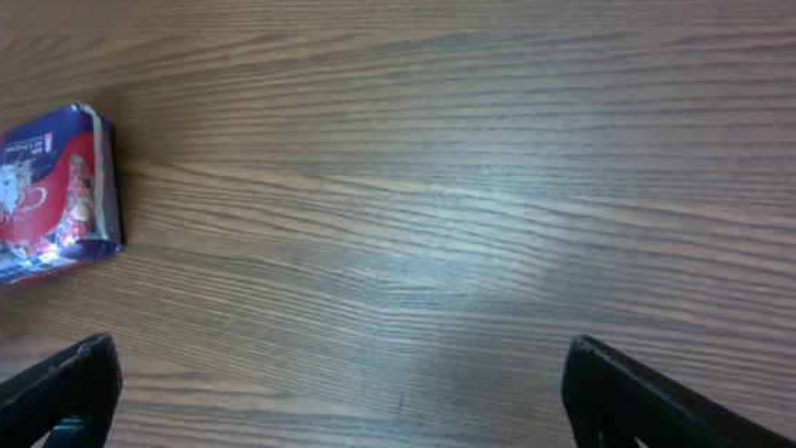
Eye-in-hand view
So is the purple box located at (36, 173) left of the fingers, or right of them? Left.
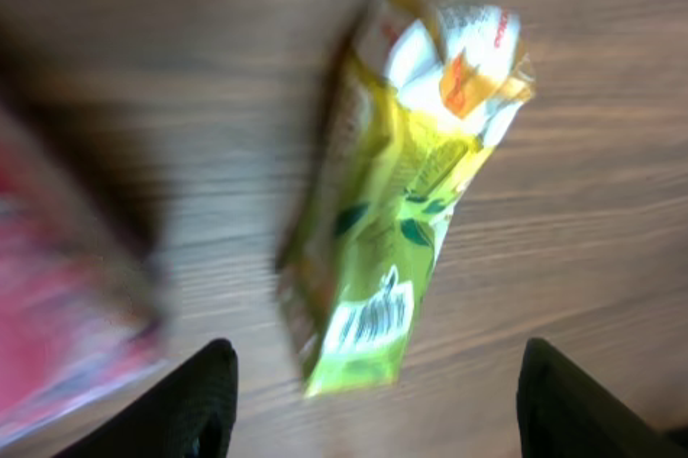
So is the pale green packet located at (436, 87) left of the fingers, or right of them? Right.
